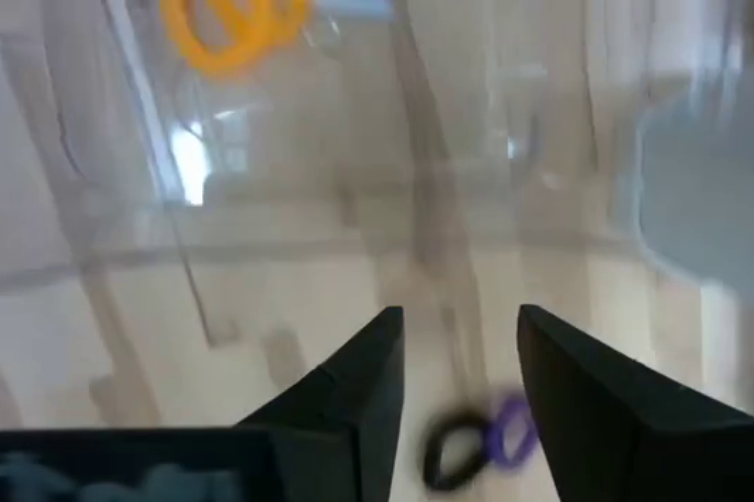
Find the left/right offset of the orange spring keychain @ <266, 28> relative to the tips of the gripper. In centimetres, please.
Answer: Left 8.4 cm.
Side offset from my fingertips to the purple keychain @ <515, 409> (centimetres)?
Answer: Right 4.6 cm.
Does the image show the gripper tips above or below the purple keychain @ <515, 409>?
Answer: Above.
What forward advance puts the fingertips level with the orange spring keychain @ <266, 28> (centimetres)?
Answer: 13.5 cm.
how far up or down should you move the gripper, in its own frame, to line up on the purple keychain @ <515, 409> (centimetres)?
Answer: Down 14.0 cm.
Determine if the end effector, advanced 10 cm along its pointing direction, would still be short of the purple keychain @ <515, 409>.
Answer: Yes.
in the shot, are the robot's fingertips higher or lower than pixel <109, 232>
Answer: Lower.
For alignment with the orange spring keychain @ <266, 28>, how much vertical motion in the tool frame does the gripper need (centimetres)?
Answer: Up 7.7 cm.
